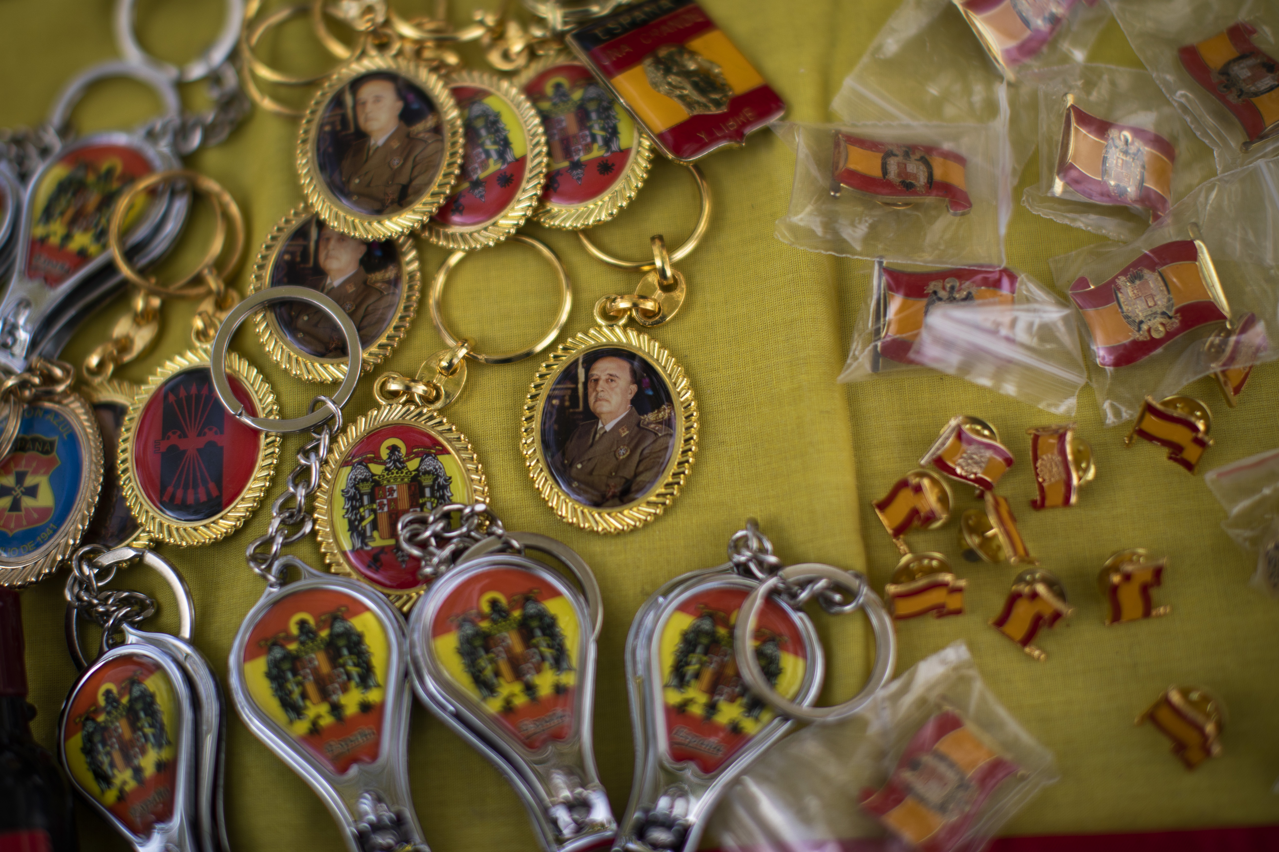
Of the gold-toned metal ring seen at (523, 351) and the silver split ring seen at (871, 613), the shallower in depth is the silver split ring.
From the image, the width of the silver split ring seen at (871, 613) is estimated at 3 centimeters.
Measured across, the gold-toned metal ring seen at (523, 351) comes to 3 centimeters.
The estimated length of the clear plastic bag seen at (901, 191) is 4 centimeters.
